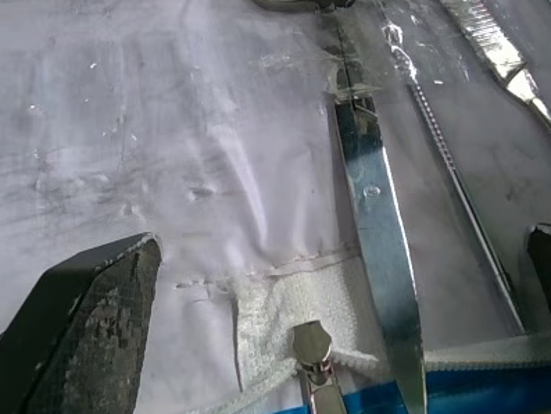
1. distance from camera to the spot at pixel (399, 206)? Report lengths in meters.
0.108 m.
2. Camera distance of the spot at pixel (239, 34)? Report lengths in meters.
0.140 m.
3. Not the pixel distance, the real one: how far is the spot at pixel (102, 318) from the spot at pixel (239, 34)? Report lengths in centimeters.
9.1 cm.
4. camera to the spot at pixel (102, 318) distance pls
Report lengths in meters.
0.073 m.
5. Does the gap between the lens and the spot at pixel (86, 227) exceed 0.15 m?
No.
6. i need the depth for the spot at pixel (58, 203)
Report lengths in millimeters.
113 mm.
